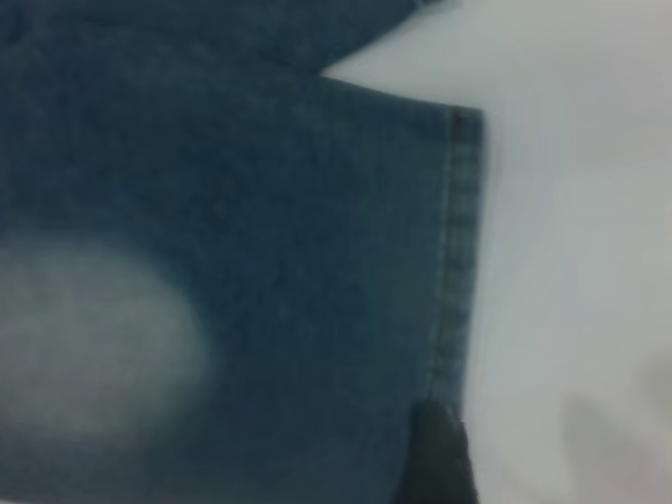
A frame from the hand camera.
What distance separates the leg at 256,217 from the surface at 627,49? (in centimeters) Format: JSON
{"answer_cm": 18.0}
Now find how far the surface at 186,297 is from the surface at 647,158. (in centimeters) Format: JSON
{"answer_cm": 21.1}
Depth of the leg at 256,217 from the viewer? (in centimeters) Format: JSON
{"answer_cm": 35.1}
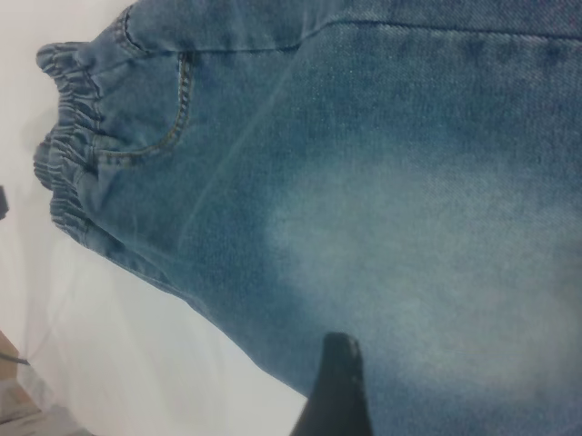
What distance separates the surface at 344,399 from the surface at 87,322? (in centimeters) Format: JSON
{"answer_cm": 46.0}
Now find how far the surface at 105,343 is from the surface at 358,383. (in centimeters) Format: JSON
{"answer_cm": 43.4}
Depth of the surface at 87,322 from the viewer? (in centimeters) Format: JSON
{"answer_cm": 51.0}
